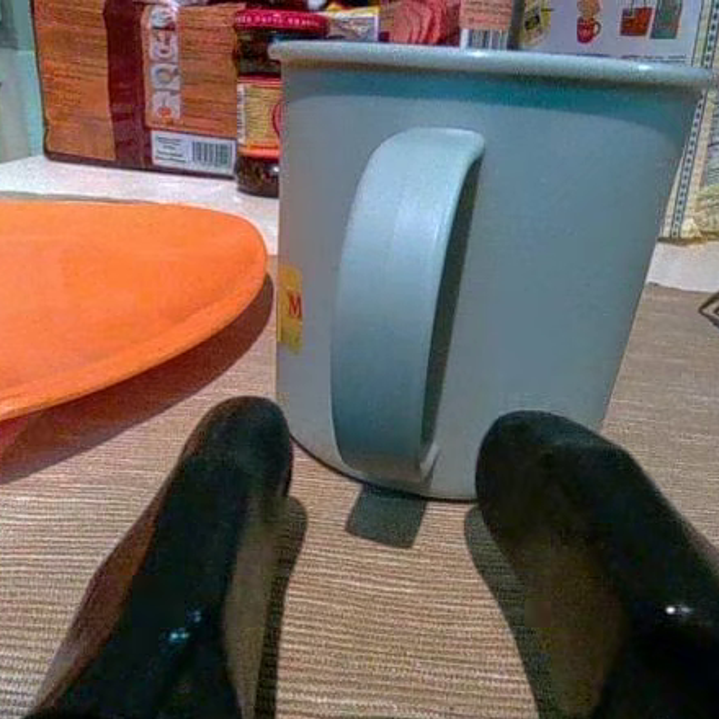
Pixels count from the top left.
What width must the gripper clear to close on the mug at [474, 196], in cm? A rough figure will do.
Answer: 7 centimetres
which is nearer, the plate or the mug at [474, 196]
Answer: the mug
